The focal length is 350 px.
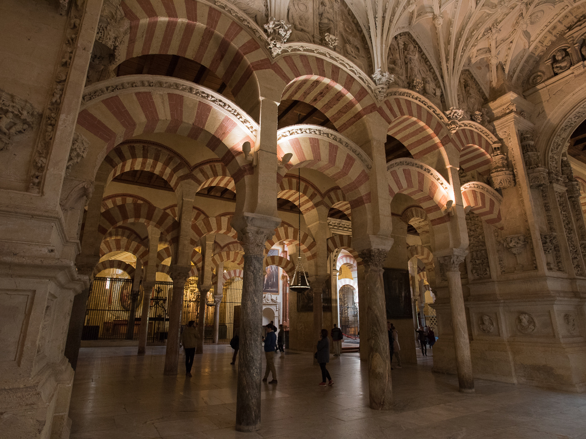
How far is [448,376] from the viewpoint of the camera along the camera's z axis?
6828mm

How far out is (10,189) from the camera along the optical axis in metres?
2.29

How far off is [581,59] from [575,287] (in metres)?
4.76

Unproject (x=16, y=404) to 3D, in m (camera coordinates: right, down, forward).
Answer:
(-1.57, 1.05, 2.01)

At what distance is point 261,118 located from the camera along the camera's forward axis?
432 centimetres

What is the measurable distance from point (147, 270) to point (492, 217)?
8.81m

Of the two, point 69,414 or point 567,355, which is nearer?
point 69,414

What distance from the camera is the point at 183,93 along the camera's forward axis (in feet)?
13.2

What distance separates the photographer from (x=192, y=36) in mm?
4342

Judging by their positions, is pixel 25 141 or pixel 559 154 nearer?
pixel 25 141

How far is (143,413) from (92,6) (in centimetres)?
406

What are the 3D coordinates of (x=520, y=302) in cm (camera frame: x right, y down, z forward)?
(426, 155, 654)

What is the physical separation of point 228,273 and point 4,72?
51.3 feet

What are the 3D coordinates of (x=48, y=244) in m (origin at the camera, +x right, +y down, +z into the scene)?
(-1.58, 0.16, 2.28)

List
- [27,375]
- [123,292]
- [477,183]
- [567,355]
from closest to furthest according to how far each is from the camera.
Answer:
1. [27,375]
2. [567,355]
3. [477,183]
4. [123,292]

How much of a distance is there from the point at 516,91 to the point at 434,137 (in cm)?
339

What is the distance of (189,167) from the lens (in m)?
7.27

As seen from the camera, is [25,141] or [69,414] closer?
[25,141]

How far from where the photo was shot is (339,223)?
41.1 ft

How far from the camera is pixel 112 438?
3096 millimetres

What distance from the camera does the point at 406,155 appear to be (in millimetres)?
8985

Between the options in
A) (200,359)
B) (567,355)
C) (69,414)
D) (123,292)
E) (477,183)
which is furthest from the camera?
(123,292)

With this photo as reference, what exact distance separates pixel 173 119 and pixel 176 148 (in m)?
3.49
